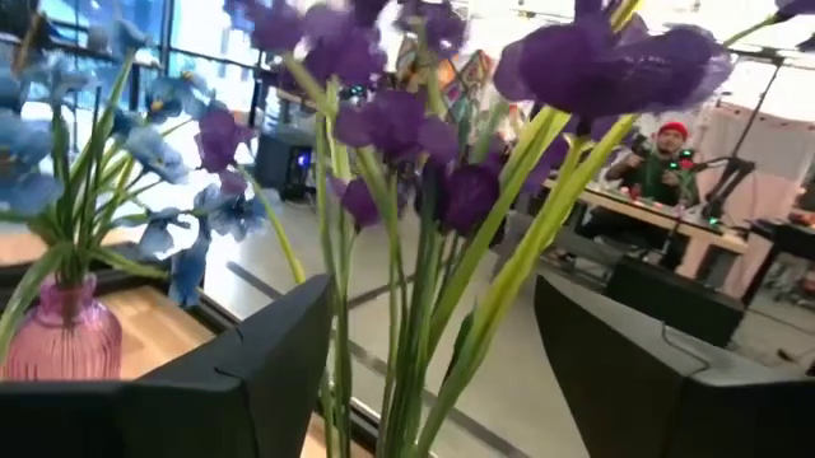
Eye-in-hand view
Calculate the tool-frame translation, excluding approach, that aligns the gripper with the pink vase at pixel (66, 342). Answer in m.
0.221 metres left / 0.102 metres down
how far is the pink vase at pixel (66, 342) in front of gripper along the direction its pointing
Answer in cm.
11.5 centimetres
